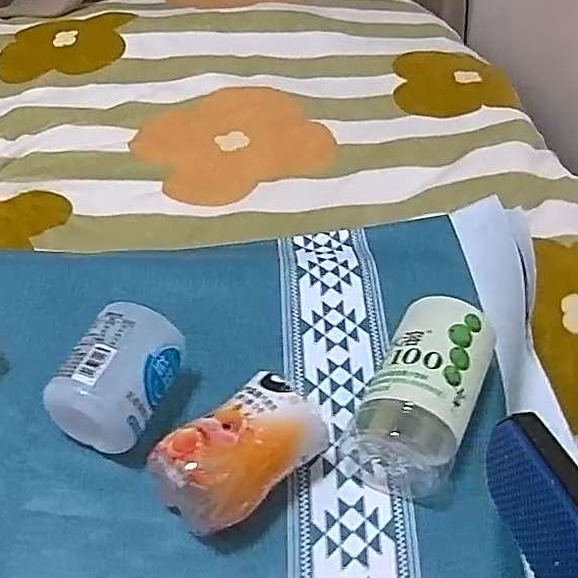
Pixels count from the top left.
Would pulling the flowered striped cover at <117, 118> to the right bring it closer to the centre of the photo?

yes

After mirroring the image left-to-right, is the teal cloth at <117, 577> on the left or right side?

right

